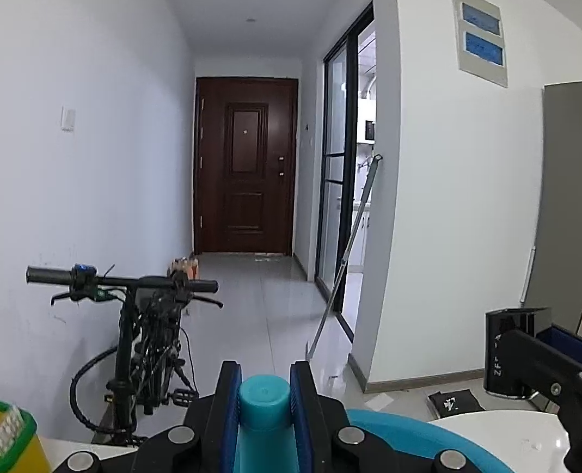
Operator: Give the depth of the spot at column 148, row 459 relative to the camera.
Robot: around 0.06 m
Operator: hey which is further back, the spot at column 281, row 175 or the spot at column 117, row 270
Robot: the spot at column 281, row 175
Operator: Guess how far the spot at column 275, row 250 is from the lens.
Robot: around 4.17 m
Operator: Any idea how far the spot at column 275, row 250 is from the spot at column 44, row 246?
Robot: around 3.39 m
